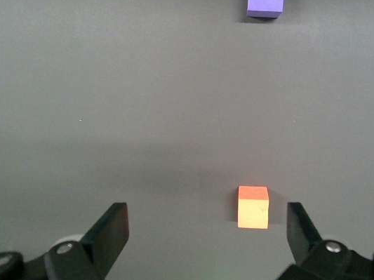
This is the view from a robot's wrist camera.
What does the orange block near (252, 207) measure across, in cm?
6.3
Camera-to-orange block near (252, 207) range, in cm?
54.2
